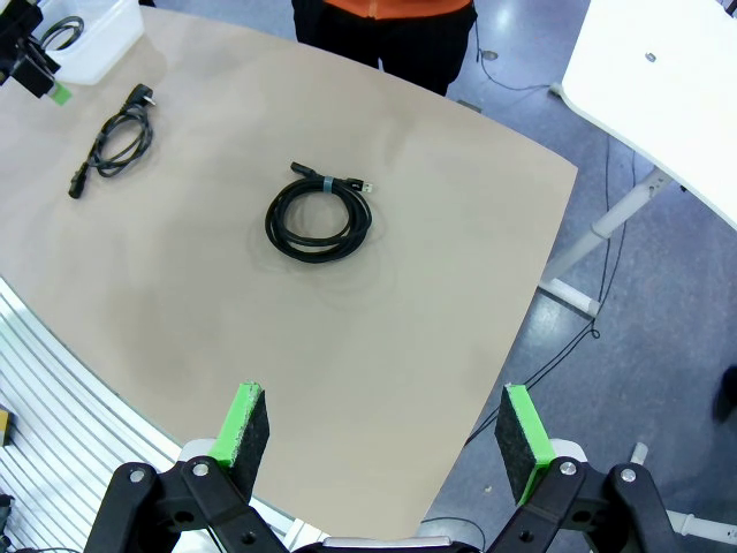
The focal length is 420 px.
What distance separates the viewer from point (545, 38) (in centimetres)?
186.1

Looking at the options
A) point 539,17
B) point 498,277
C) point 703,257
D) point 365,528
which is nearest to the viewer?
point 365,528

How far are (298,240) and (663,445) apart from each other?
1.608m

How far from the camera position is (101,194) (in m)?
0.533

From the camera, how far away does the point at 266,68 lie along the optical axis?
1.981 feet

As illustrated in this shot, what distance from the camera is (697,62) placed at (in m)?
0.716

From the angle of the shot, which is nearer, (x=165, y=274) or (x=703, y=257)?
(x=165, y=274)

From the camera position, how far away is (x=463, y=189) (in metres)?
0.542

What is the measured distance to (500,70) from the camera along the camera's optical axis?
5.780 feet

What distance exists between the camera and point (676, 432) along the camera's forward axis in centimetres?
127.4

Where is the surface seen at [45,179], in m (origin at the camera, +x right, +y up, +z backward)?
(-0.553, 0.182, -0.543)

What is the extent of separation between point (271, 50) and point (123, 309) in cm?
47.7

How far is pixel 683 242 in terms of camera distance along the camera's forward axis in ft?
4.978

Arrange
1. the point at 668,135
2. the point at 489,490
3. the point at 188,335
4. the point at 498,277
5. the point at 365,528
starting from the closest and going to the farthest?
1. the point at 365,528
2. the point at 188,335
3. the point at 498,277
4. the point at 668,135
5. the point at 489,490

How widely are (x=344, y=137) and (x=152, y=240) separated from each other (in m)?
0.302

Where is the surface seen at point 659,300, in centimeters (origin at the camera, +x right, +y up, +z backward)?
(119.9, -6.0, -143.6)

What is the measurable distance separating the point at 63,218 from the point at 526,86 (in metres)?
1.919

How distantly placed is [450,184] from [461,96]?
1.392 meters

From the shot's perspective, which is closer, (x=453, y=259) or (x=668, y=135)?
(x=453, y=259)

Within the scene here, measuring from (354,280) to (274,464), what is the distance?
0.775 feet

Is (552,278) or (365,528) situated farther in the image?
(552,278)

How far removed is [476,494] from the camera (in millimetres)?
1245

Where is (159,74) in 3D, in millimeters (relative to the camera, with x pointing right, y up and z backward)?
(-370, 373, -606)
